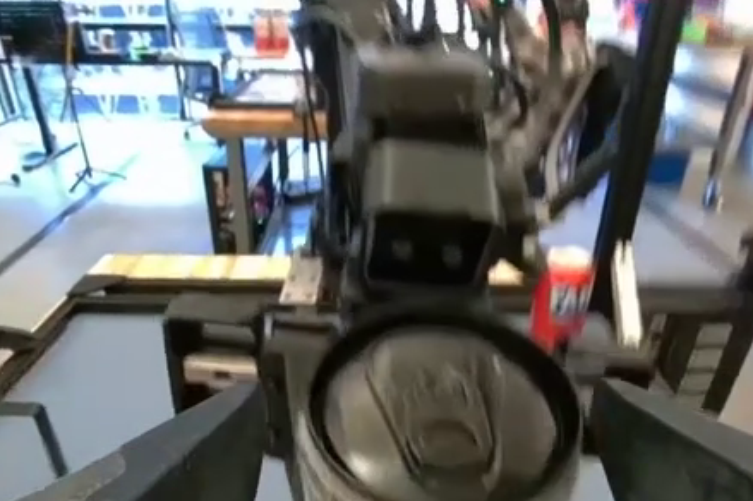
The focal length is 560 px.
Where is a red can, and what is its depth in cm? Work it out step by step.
Position in the image: (563, 290)
Opposite edges: (534, 293), (588, 303)
Size in the image = √((588 − 534)² + (303 − 293)²) = 55 px
Actual size ≈ 6.6 cm
Distance from the camera = focal length × actual size ÷ size in the image = 560 × 6.6 ÷ 55 = 67.2 cm
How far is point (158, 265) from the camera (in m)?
0.899
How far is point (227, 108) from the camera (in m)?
2.205
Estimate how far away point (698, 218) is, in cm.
374.9
